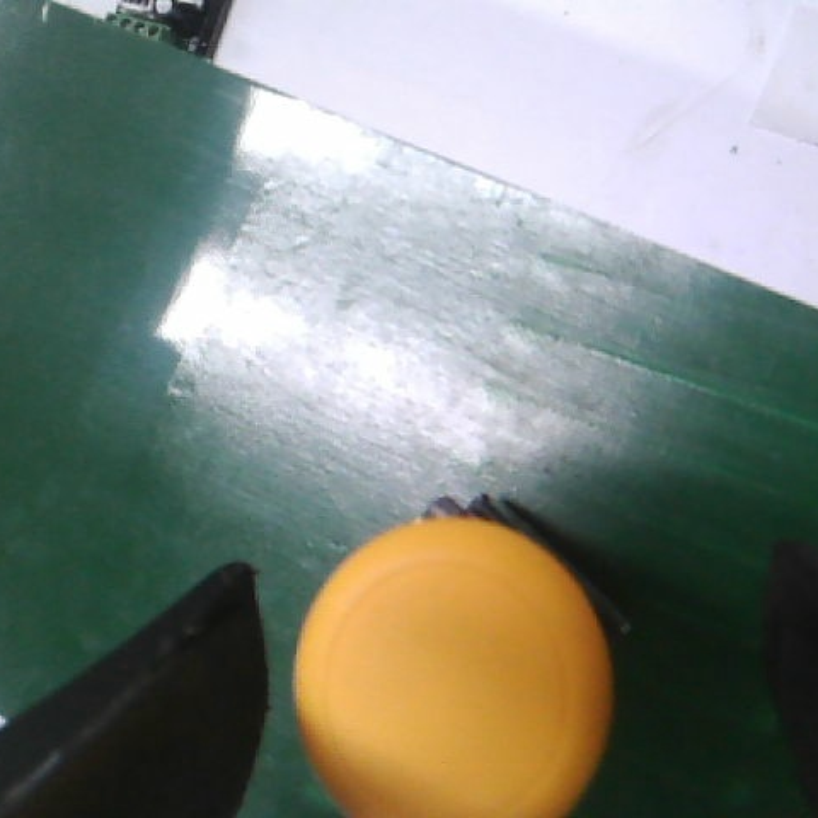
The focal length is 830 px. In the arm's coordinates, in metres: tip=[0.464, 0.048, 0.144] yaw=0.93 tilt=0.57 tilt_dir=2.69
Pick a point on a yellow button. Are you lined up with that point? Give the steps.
Yellow button: pixel (454, 668)
Where the gripper would land: (519, 617)
Gap right in the picture ≈ -0.006 m
Gap up in the picture ≈ -0.004 m
Picture right, in the arm's axes = (cos(yaw), sin(yaw)) = (cos(0.93), sin(0.93)) = (0.598, 0.802)
Picture up, in the arm's axes = (-sin(yaw), cos(yaw)) = (-0.802, 0.598)
Move = gap right · picture right + gap up · picture up = -0.006 · (0.598, 0.802) + (-0.004) · (-0.802, 0.598) = (0.000, -0.007) m
Goal = tip + move = (0.464, 0.048) + (0.000, -0.007) = (0.464, 0.041) m
Length of the move = √(0.000² + (-0.007)²) = 0.007 m
Lined up (within 0.02 m)? 0.007 < 0.02, so yes
